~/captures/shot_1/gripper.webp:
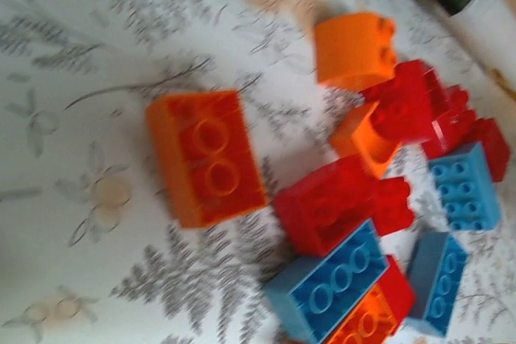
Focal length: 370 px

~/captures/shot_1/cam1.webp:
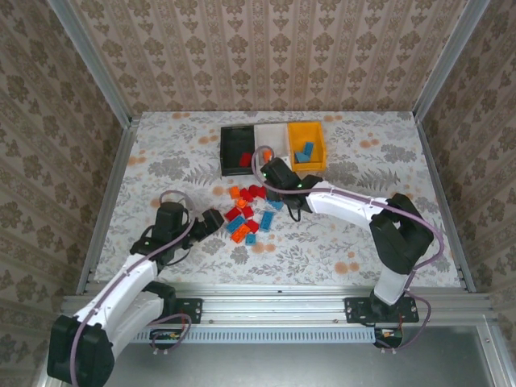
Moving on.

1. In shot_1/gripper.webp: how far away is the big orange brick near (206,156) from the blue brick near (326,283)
8.2 centimetres
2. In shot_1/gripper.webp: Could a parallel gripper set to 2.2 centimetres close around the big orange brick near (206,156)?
no
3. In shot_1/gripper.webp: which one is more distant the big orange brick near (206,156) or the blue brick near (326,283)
the blue brick
